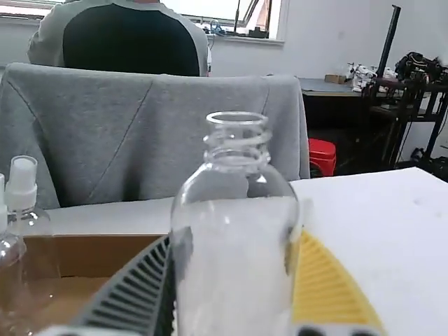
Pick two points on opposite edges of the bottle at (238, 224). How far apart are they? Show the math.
Physical span ≈ 4.0 cm
Opposite edges: (171, 224), (295, 224)
Span in the image = 295 − 171 = 124 px
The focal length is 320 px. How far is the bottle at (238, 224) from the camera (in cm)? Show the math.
Distance = focal length × physical span ÷ span in the image = 320 × 4.0 ÷ 124 = 10.3 cm
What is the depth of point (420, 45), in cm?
242.3
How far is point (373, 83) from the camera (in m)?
1.962
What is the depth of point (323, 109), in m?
2.080
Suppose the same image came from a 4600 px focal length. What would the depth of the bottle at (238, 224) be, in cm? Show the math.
Distance = focal length × physical span ÷ span in the image = 4600 × 4.0 ÷ 124 = 148.4 cm
